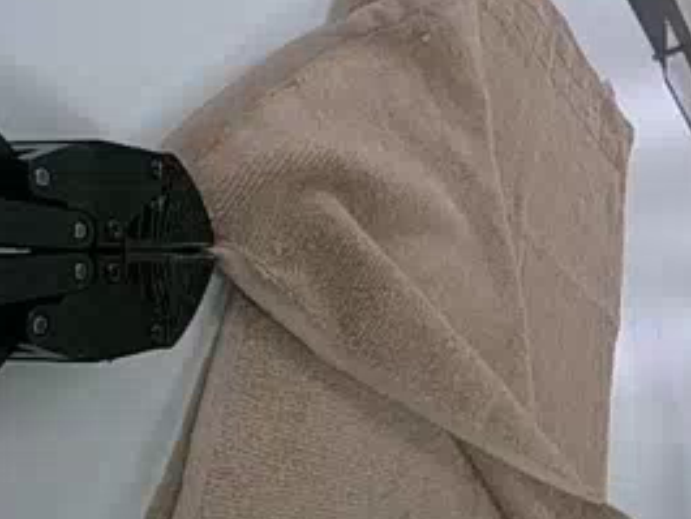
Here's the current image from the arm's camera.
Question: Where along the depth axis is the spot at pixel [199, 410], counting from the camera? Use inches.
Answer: around 8.1in

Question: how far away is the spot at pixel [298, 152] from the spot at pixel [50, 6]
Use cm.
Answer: around 9.6cm

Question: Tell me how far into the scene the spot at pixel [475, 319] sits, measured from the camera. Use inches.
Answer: around 12.1in

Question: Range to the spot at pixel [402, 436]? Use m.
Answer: around 0.265m

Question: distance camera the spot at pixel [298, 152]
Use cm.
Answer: around 23.6cm

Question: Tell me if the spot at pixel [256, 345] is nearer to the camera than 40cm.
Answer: yes

